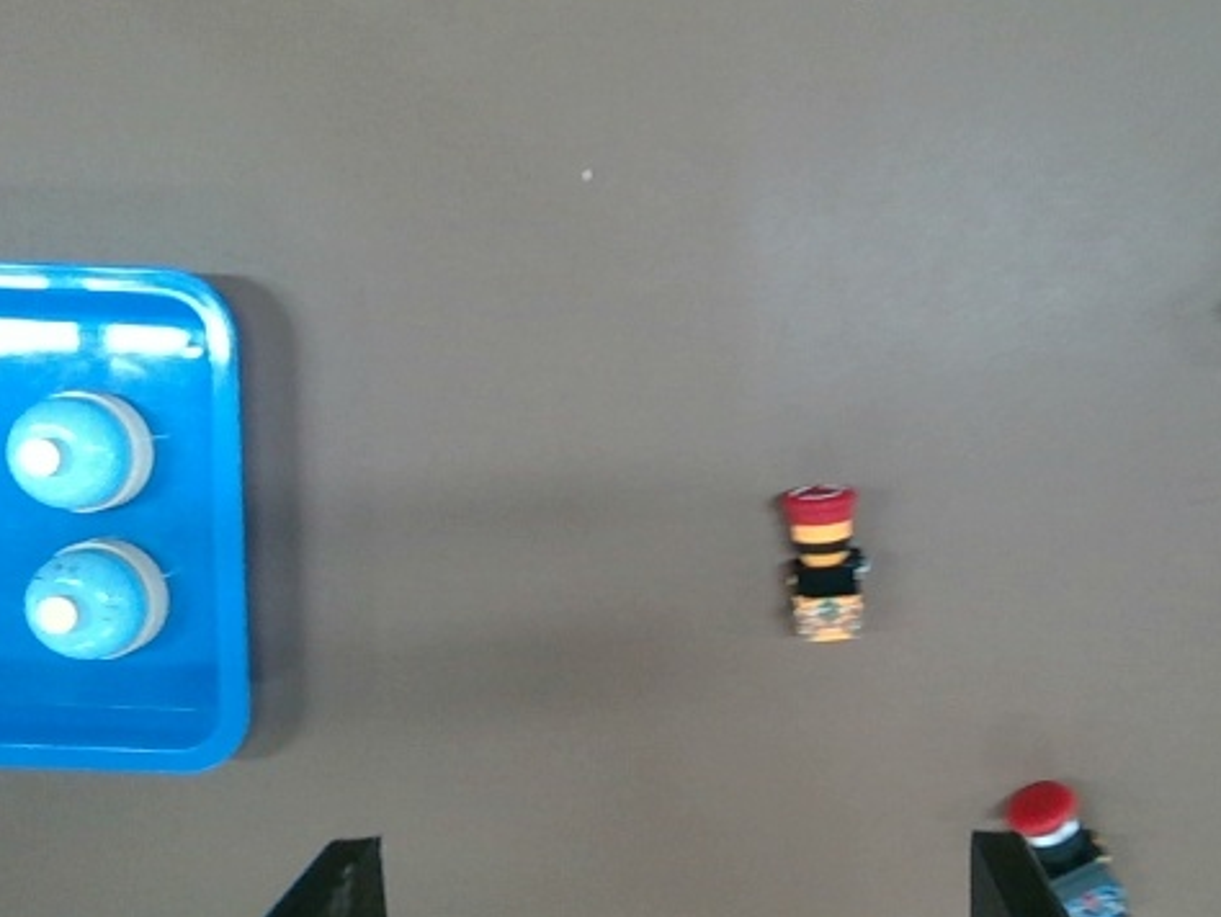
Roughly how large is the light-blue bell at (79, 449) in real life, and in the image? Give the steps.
True size ≈ 6.1 cm
Endpoints: (79, 392), (79, 511)
Apparent size = 511 - 392 = 119 px
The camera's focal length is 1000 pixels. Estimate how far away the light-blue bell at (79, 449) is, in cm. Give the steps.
Distance from the camera = focal length * true size / apparent size = 1000 * 6.1 / 119 = 51.3 cm
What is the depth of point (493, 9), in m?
0.502
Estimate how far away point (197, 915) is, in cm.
56.9
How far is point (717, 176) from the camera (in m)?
0.510
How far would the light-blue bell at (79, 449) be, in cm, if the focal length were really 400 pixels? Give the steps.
Distance from the camera = focal length * true size / apparent size = 400 * 6.1 / 119 = 20.5 cm
